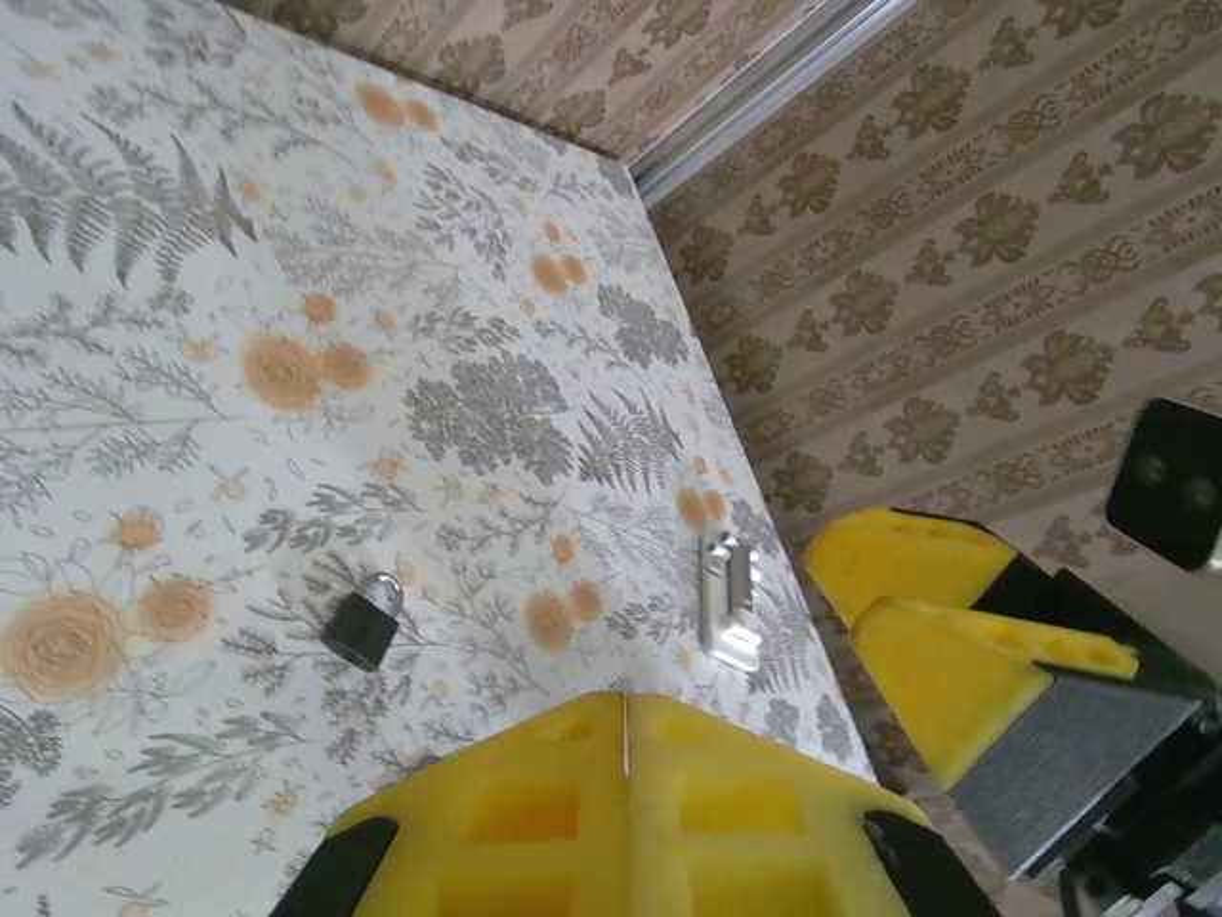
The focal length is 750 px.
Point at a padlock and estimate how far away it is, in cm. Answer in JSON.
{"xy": [363, 625], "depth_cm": 37.3}
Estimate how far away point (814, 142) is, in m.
0.77
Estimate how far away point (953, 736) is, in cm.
16.3
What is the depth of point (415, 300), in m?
0.51
